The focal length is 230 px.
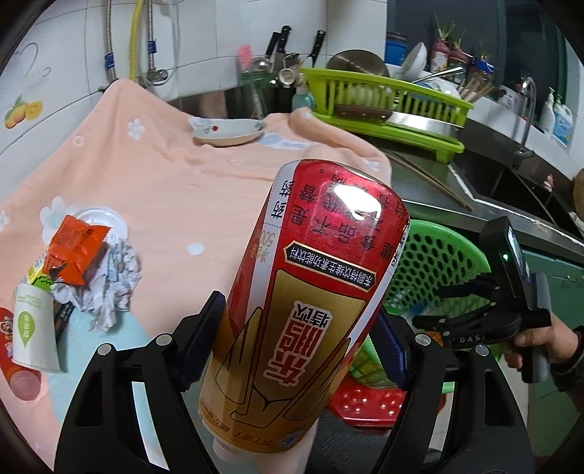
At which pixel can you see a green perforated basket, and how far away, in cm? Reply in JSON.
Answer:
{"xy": [445, 263], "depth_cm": 33.8}

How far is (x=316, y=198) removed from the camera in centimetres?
7.9

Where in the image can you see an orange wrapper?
(75, 253)

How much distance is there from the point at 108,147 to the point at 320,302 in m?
0.499

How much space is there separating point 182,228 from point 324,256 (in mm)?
245

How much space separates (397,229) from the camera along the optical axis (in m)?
0.080

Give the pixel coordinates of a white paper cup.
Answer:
[35,330]

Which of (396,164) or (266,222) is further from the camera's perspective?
(396,164)

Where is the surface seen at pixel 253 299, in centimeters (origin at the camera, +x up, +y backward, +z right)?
(-2.4, -8.0, -1.5)

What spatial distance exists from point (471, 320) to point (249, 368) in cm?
21.5

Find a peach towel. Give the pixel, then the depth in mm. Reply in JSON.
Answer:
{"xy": [175, 190], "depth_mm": 332}

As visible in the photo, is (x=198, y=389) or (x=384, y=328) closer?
(x=384, y=328)

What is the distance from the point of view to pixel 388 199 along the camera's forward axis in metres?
0.080

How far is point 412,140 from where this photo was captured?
1.452 feet

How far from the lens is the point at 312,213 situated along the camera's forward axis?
78mm

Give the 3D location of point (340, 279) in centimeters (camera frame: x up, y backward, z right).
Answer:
(-1.5, -7.5, 1.6)

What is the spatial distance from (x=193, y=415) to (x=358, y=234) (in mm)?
172

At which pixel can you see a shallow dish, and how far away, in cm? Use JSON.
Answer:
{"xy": [228, 131], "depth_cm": 53.2}

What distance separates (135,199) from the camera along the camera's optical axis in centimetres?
31.8

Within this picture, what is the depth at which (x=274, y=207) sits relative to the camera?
8.4 cm

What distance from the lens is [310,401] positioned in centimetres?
7.7

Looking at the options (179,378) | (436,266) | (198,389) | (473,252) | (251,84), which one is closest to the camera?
(179,378)
